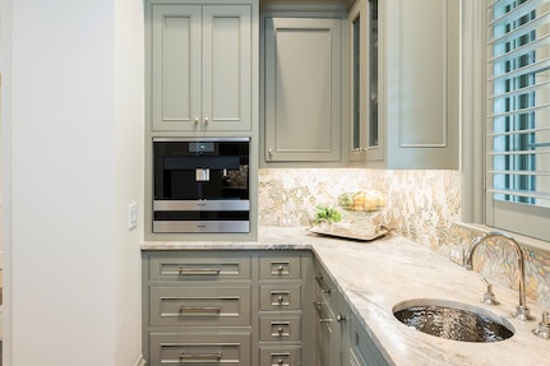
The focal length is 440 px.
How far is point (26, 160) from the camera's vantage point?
198 centimetres

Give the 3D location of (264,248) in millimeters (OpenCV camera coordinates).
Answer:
(-64, 385, 2580)

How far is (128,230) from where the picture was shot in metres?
2.27

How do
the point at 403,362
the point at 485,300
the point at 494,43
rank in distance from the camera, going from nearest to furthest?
the point at 403,362 < the point at 485,300 < the point at 494,43

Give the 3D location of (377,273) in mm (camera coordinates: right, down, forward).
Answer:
(439, 395, 1931)

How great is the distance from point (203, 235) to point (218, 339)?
0.63 meters

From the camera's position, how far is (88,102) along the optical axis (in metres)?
2.01

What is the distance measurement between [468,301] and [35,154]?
1.92 meters

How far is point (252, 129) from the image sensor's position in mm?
2655

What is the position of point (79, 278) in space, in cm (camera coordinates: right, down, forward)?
(-93, 45, 201)

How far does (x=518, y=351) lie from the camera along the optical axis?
115 cm

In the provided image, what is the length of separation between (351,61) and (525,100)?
4.30 feet

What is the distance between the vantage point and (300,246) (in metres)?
2.61

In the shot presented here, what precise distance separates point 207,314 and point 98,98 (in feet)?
4.46

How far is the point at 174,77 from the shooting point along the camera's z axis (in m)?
2.63

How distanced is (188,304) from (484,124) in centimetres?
180

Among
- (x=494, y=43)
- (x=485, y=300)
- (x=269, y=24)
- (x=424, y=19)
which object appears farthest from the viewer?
(x=269, y=24)

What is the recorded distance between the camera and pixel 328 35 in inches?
118

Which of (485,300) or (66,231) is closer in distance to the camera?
(485,300)

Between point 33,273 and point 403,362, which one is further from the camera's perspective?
point 33,273

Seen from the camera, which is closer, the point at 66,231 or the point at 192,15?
the point at 66,231

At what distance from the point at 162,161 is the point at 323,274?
1159 mm

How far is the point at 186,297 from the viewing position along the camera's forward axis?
254cm
